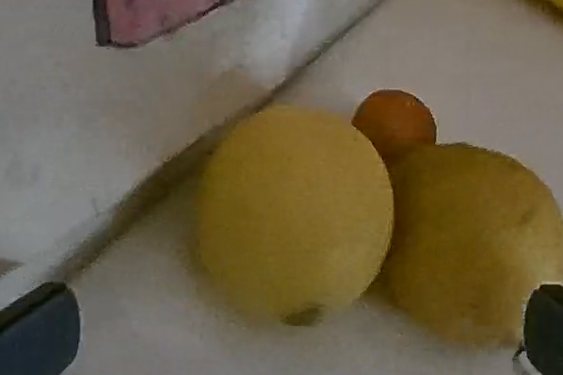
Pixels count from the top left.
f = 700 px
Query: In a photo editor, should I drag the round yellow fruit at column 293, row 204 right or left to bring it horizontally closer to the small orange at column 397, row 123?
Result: right
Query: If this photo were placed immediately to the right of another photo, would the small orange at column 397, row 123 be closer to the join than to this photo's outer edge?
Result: no
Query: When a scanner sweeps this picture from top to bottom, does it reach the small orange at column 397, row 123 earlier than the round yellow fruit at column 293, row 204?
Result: yes
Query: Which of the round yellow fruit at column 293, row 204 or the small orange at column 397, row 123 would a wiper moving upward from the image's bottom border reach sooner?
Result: the round yellow fruit
